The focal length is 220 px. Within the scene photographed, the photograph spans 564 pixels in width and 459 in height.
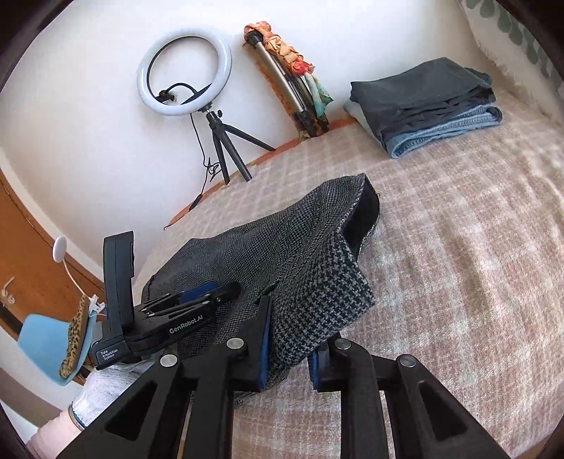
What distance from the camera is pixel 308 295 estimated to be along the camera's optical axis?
0.302 feet

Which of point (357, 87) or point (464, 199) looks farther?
point (357, 87)

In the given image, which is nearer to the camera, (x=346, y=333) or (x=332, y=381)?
(x=332, y=381)

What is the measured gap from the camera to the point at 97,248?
1082 mm

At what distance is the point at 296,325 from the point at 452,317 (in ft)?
0.39

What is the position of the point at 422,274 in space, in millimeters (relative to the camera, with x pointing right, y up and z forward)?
(112, -24, 148)

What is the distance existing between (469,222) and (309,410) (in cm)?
20.9

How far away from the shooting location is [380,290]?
163 millimetres

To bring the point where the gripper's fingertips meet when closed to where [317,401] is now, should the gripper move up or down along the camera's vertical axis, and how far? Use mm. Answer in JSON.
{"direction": "down", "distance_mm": 81}

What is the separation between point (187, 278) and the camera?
300 mm

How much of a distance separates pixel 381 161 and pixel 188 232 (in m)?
0.46

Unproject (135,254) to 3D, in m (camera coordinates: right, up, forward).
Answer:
(-0.858, -0.058, 1.051)

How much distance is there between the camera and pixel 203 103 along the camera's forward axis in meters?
0.42

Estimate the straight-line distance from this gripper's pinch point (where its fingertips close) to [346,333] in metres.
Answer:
0.07

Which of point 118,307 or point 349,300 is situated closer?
point 349,300

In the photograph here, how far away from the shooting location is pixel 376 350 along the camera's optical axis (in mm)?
134

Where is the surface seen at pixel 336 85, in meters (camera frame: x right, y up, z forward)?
(0.131, 0.388, 0.418)

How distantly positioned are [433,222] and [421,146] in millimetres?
150

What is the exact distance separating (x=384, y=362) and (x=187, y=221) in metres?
0.62

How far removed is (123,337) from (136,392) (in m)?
0.10

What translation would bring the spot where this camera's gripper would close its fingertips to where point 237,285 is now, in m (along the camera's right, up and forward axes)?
(-0.051, -0.008, 0.098)

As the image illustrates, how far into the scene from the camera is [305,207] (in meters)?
0.22

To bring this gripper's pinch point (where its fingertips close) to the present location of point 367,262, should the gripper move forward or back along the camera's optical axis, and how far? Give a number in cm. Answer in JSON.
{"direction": "forward", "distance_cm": 5.8}

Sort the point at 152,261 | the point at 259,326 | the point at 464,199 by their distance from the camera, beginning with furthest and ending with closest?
the point at 152,261 > the point at 464,199 > the point at 259,326

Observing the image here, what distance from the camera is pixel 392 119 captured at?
0.748ft

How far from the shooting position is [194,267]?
0.31 meters

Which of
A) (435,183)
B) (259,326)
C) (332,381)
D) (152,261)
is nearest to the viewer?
(332,381)
